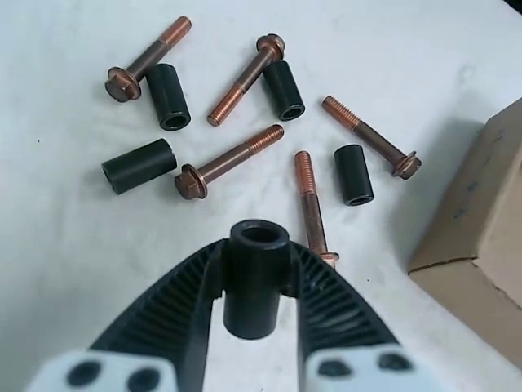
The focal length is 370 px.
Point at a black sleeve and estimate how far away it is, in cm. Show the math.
Location: (256, 286)
Edge pixels: (260, 220), (260, 338)
Apparent size = 338 - 220 = 118 px
Actual size ~ 4.3 cm
Distance = focal length * actual size / apparent size = 370 * 4.3 / 118 = 13.5 cm
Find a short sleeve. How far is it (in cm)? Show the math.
Location: (354, 174)
Edge pixels: (345, 145), (360, 204)
Apparent size = sqrt((360 - 345)**2 + (204 - 145)**2) = 61 px
Actual size ~ 3.7 cm
Distance = focal length * actual size / apparent size = 370 * 3.7 / 61 = 22.4 cm
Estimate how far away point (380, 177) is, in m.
0.24
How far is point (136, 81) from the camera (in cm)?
20.1
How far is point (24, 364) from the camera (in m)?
0.16
